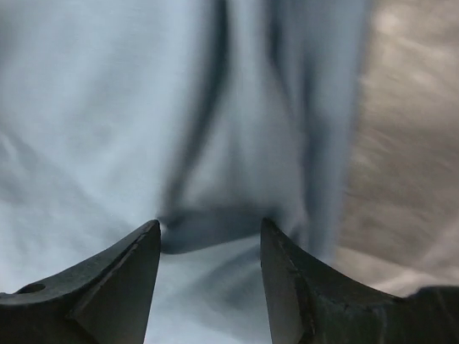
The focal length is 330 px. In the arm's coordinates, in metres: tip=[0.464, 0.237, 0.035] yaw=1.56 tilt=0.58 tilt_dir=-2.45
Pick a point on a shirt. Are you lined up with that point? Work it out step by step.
Shirt: pixel (113, 113)
Where the gripper would land: (218, 218)
Offset right in the image ≈ -0.054 m
Offset up in the image ≈ 0.044 m
Image right, in the arm's axes = (cos(yaw), sin(yaw)) = (cos(1.56), sin(1.56)) = (0.011, 1.000)
Image up, in the arm's axes = (-sin(yaw), cos(yaw)) = (-1.000, 0.011)
Move = offset right × image right + offset up × image up = -0.054 × (0.011, 1.000) + 0.044 × (-1.000, 0.011) = (-0.045, -0.054) m
Goal = tip + move = (0.464, 0.237) + (-0.045, -0.054) = (0.419, 0.183) m
Length of the move = √((-0.045)² + (-0.054)²) = 0.070 m
Lined up (within 0.02 m)? 0.070 ≥ 0.02, so no
